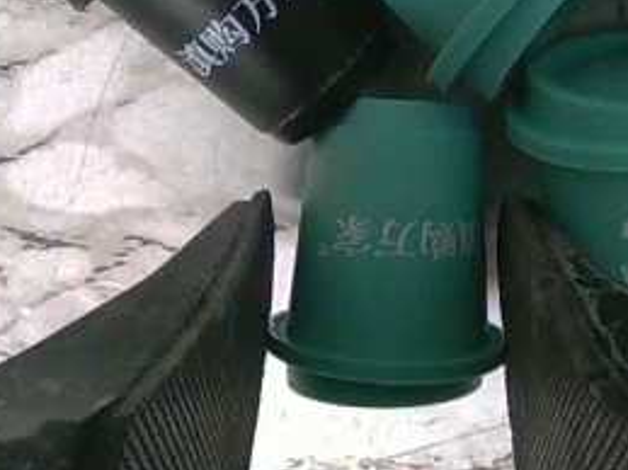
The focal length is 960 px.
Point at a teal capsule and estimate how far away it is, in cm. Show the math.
Pixel: (394, 216)
Edges: (385, 98), (385, 405)
Size in the image = 405 - 98 = 307 px
Physical size: about 4.3 cm
Distance from the camera = focal length * physical size / size in the image = 960 * 4.3 / 307 = 13.4 cm
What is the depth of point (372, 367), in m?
0.128
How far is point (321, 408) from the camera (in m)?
0.169
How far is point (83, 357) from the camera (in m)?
0.084
